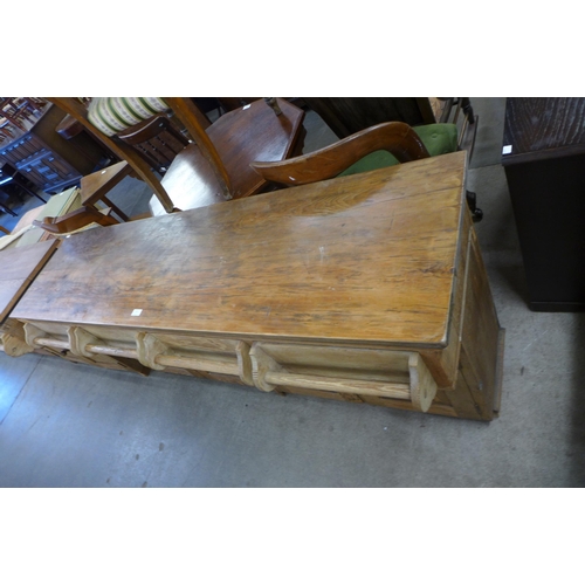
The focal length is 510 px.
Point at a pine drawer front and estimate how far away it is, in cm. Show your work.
Location: (344, 372)
Endpoints: (253, 360), (435, 384)
Span in the image = √((435 - 253)² + (384 - 360)²) = 184 px
Physical span ≈ 53.0 cm
Distance from the camera = focal length · physical span / span in the image = 510 · 53.0 / 184 = 146.9 cm
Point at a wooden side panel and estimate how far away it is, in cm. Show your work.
Location: (480, 341)
Endpoints: (473, 231), (480, 418)
Span in the image = √((480 - 473)² + (418 - 231)²) = 187 px
Physical span ≈ 59.0 cm
Distance from the camera = focal length · physical span / span in the image = 510 · 59.0 / 187 = 160.9 cm
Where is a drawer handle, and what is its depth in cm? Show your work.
Location: (346, 386)
Endpoints: (253, 372), (435, 389)
Span in the image = √((435 - 253)² + (389 - 372)²) = 183 px
Physical span ≈ 48.8 cm
Distance from the camera = focal length · physical span / span in the image = 510 · 48.8 / 183 = 136.0 cm
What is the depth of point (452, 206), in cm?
133.1
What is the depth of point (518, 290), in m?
1.998
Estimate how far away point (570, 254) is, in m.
1.631
